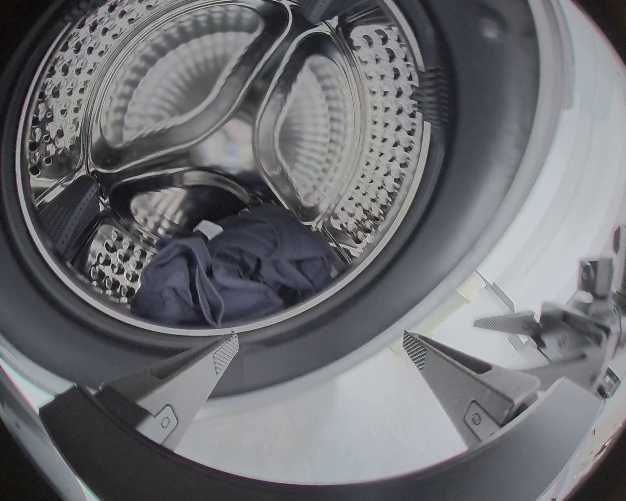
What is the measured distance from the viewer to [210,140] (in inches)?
7.99

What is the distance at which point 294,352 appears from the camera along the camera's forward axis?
171mm

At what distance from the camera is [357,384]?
17.78 inches

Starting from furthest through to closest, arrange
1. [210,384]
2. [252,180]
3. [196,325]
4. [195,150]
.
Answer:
[252,180], [195,150], [196,325], [210,384]

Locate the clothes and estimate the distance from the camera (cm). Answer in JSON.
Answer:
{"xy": [242, 271], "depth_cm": 21.1}

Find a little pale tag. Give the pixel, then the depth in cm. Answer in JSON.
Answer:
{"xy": [209, 228], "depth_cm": 21.7}

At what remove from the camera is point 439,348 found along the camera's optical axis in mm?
63

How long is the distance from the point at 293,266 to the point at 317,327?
88mm

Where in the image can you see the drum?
(331, 121)

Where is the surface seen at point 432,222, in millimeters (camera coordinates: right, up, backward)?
(91, 21, -118)

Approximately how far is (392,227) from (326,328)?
12.7cm

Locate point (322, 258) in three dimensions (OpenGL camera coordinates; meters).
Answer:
(0.014, -0.011, -0.248)

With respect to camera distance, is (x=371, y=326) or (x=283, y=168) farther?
(x=283, y=168)

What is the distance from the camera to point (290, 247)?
0.793 feet

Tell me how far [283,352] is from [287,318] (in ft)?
0.134

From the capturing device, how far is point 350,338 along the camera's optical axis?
16.8 centimetres

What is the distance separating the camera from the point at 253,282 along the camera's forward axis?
0.215 metres

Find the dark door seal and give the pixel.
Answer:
(481, 156)

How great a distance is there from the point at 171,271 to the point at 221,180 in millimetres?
167

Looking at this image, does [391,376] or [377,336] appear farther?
[391,376]

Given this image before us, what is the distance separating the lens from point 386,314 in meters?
0.156
